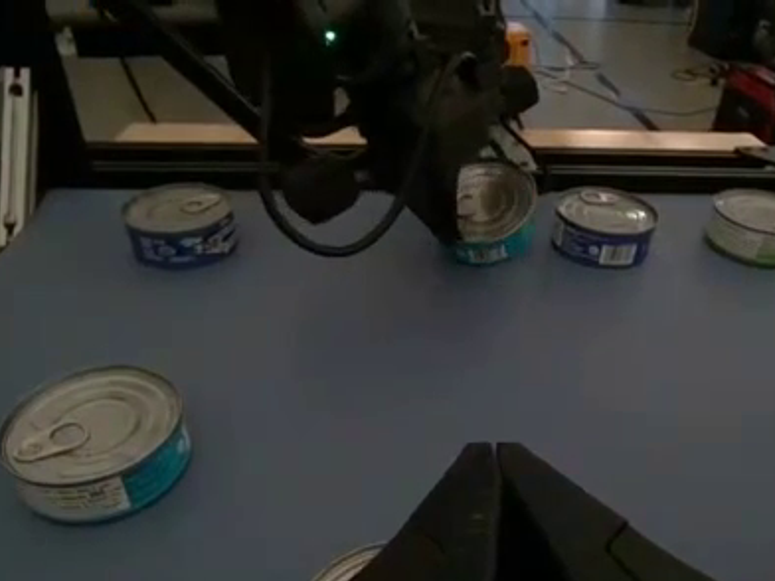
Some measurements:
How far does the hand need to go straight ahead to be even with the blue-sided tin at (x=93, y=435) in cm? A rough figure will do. 19
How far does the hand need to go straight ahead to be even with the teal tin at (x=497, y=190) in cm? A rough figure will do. 44
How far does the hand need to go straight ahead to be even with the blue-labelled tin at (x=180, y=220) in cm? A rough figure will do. 40
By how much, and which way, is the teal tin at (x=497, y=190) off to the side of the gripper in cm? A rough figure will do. 4 to the right
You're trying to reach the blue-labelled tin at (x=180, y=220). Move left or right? left
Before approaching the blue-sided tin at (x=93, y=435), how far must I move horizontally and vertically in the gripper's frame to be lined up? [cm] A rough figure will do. 18 to the left / 9 down
